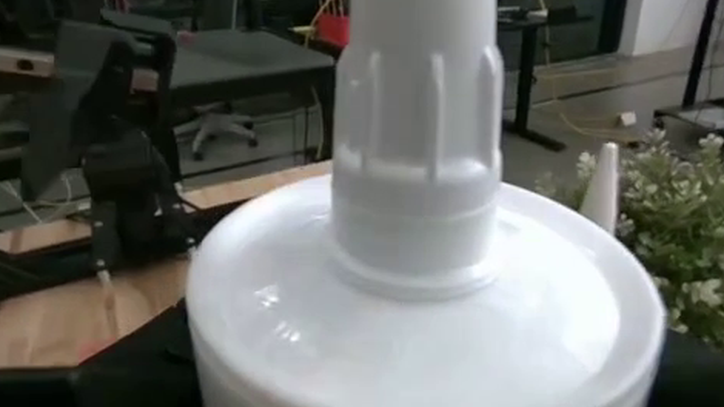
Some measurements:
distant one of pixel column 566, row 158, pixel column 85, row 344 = pixel column 566, row 158
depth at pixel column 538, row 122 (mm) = 3400
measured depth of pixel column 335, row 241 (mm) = 61
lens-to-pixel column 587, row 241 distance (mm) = 68
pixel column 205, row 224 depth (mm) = 677
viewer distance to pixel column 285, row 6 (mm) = 3485
